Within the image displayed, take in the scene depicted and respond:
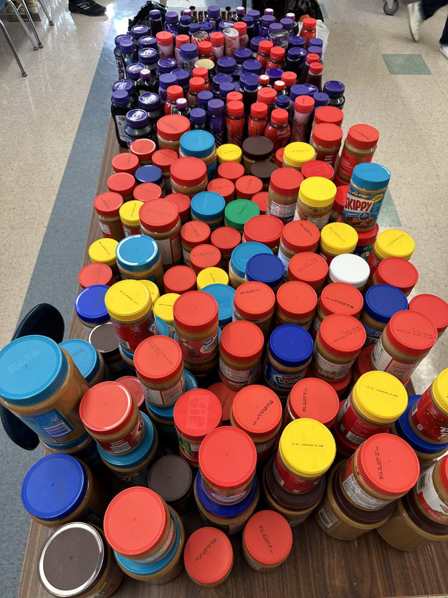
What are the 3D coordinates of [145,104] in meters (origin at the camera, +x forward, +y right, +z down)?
(1.41, -0.29, -0.71)

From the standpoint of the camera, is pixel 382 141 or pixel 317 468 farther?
pixel 382 141

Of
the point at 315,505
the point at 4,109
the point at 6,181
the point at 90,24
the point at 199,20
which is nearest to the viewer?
the point at 315,505

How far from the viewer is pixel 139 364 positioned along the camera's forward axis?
2.43 ft

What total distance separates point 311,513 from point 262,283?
50 centimetres

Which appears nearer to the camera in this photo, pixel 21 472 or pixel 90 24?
pixel 21 472

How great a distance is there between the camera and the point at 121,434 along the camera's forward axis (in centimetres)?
69

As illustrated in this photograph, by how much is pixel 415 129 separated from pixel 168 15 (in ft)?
6.08

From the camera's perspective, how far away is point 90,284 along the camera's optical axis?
3.44ft

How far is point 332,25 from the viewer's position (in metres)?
3.62

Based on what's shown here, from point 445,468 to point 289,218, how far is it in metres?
0.74

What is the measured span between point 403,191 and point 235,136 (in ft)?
4.62

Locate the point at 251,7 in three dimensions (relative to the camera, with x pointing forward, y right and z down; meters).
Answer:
(2.37, 0.17, -1.79)

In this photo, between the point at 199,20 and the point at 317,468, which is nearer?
the point at 317,468

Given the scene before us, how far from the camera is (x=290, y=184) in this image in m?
1.08

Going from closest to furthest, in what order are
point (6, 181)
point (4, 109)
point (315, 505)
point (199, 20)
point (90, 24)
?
point (315, 505)
point (199, 20)
point (6, 181)
point (4, 109)
point (90, 24)

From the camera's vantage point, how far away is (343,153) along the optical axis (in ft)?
3.95

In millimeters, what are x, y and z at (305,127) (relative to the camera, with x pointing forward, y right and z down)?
(1407, 297, -627)

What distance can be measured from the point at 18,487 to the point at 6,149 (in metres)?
2.18

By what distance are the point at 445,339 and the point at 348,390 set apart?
1166mm

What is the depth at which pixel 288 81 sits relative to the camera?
4.90 feet

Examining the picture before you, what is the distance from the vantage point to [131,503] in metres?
0.63

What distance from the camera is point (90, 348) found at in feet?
2.85
